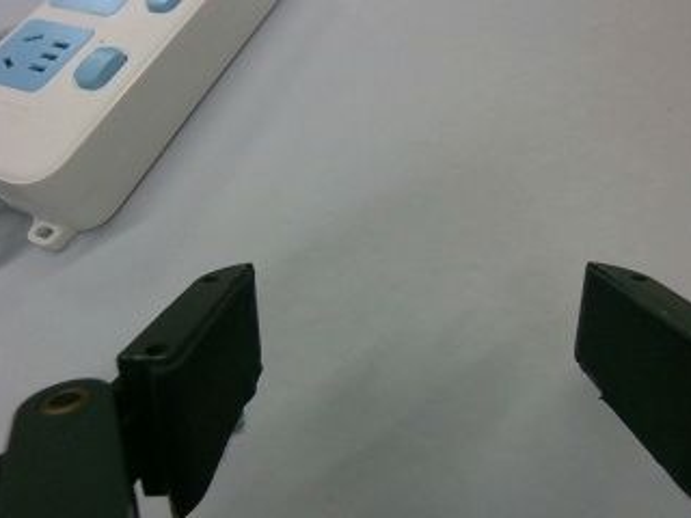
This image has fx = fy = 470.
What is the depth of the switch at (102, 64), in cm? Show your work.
Physical span ≈ 1.8 cm
Edge pixels: (80, 86), (117, 50)
Apparent span = √((117 - 80)² + (86 - 50)²) = 52 px
Distance = focal length × physical span / apparent span = 470 × 1.8 / 52 = 16.3 cm
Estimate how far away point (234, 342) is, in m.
0.084
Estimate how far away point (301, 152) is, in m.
0.172
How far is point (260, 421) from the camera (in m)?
0.127
